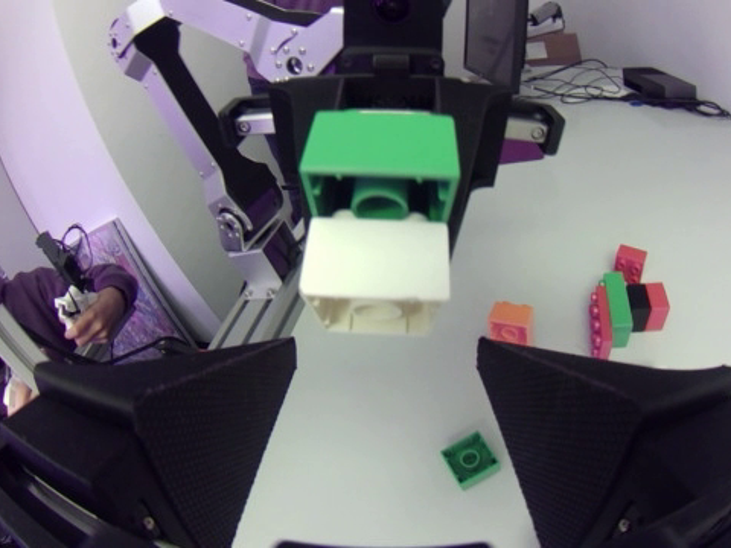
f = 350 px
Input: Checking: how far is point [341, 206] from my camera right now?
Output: 3.4 in
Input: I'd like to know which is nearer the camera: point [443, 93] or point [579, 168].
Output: point [443, 93]
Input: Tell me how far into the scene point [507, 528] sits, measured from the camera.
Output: 6.8 in
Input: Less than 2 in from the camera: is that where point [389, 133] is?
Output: no
